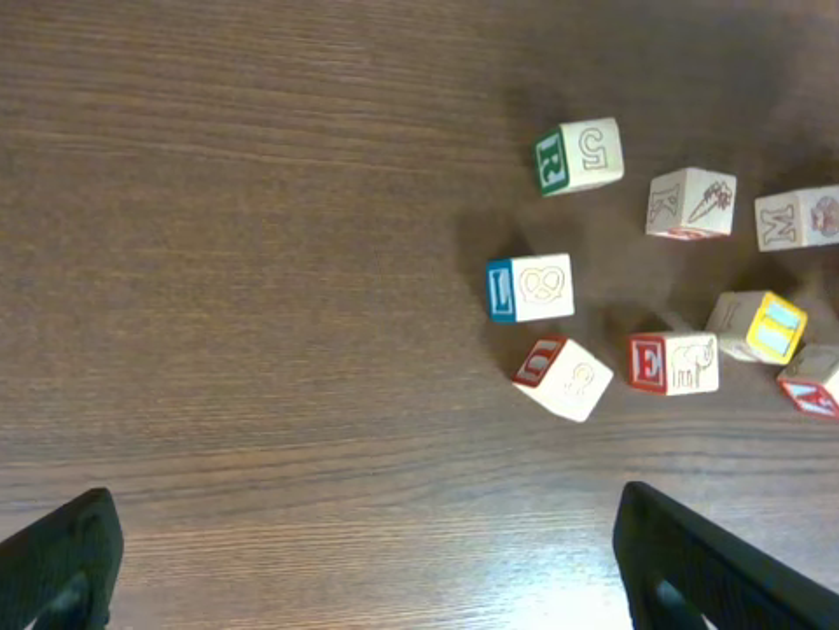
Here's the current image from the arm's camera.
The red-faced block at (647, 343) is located 9.8 inches from the end effector's fingertips.
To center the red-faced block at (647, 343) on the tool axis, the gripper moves 5.7 inches right and 2.8 inches down.
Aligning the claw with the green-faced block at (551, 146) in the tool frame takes 3.5 inches right and 0.9 inches up.
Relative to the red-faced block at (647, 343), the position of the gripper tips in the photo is lower.
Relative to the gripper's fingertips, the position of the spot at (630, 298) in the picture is higher.
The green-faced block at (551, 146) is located 9.4 inches from the end effector's fingertips.
